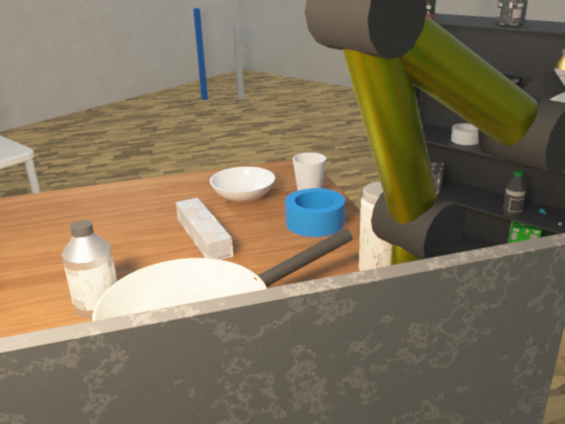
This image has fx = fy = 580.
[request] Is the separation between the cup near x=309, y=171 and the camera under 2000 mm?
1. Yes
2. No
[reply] 1. Yes
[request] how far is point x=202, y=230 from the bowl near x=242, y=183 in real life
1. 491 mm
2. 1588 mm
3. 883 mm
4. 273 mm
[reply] 4. 273 mm
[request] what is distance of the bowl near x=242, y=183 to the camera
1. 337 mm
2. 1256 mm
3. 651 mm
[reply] 2. 1256 mm
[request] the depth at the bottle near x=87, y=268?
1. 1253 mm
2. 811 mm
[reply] 2. 811 mm
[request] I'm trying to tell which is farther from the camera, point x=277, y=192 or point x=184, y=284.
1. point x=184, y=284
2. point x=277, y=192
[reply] 2. point x=277, y=192
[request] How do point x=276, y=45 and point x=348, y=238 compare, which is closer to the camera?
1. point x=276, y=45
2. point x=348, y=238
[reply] 2. point x=348, y=238
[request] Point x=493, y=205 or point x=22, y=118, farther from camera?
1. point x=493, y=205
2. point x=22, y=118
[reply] 2. point x=22, y=118
